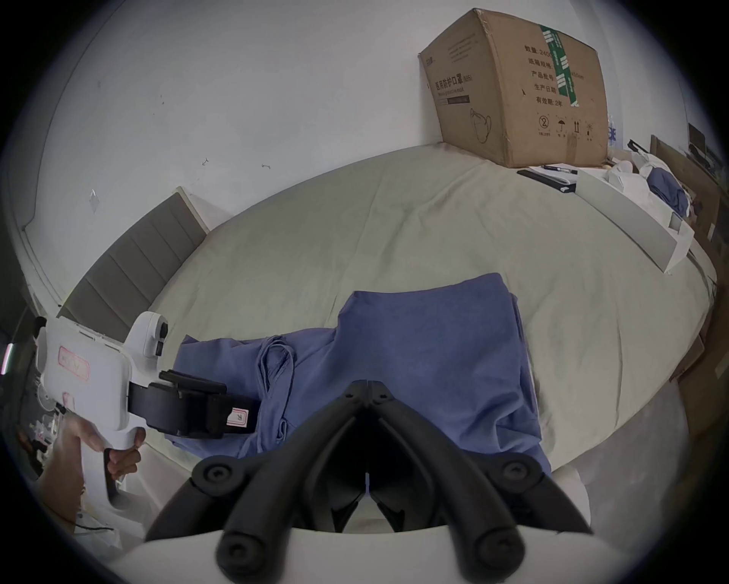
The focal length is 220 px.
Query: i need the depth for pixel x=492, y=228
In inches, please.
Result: 11.4 in
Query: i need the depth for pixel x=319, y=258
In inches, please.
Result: 14.6 in
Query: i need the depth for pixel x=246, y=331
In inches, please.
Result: 11.8 in
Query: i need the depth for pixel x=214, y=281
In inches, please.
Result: 19.0 in
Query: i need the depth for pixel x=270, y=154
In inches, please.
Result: 36.1 in
